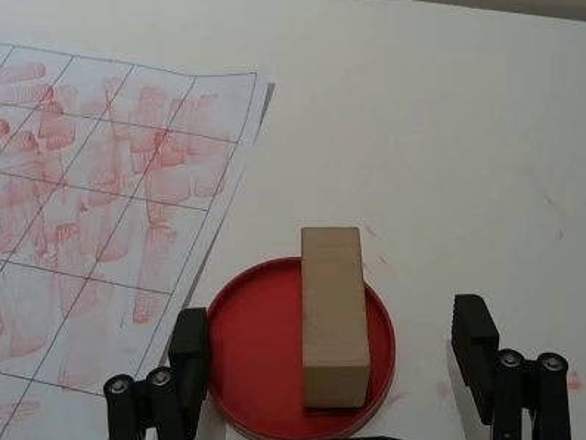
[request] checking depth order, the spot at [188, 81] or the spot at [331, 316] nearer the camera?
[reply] the spot at [331, 316]
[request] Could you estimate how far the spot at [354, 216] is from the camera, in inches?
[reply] about 9.0 in
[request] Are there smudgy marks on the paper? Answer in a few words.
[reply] Yes, there are.
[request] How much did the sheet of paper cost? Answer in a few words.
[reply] Can't tell from the photo.
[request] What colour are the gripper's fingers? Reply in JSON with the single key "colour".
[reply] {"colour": "black"}
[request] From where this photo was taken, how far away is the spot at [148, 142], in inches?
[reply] about 10.0 in
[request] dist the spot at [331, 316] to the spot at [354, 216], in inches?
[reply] about 3.2 in
